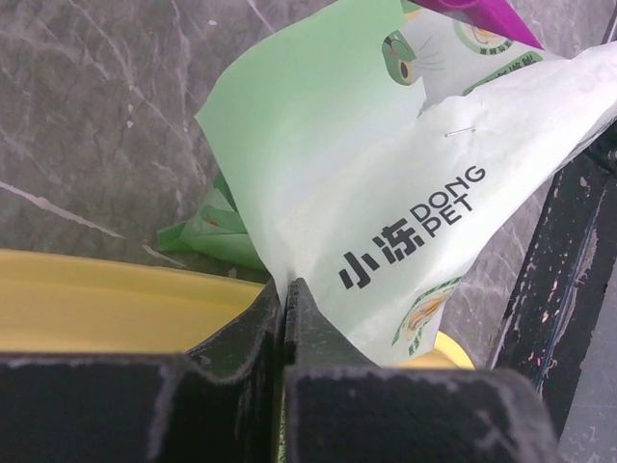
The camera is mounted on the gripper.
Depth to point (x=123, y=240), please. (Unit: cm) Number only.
27.2

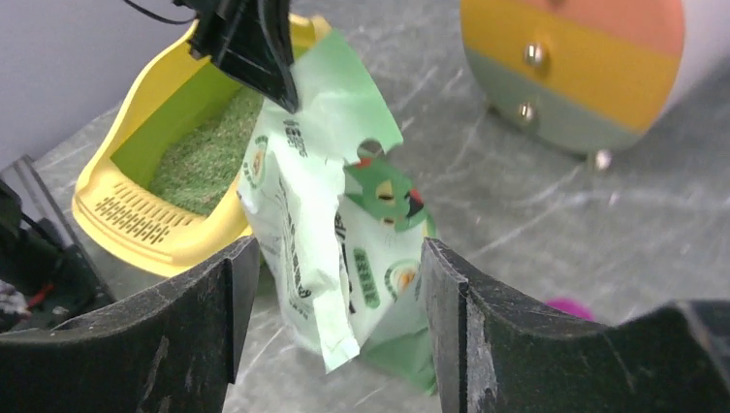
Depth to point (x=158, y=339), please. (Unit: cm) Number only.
7.6

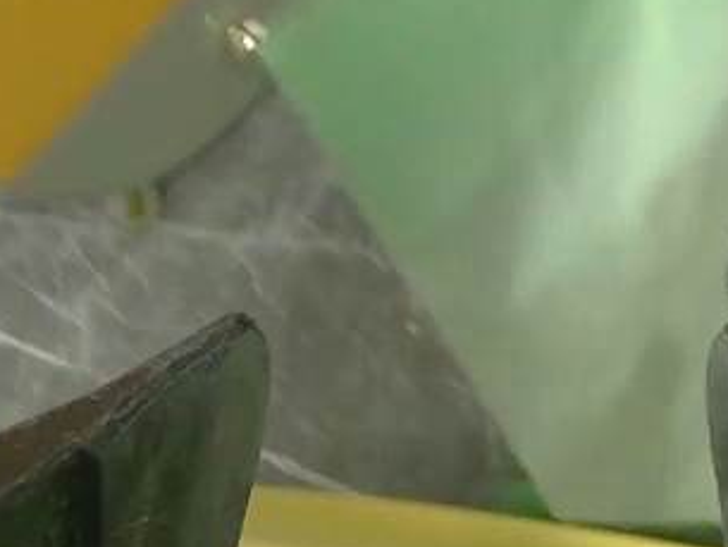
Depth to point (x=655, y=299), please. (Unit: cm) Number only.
16.0

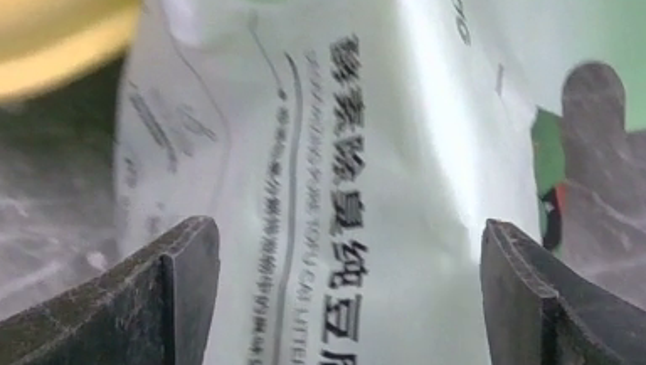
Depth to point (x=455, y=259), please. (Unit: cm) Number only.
15.9

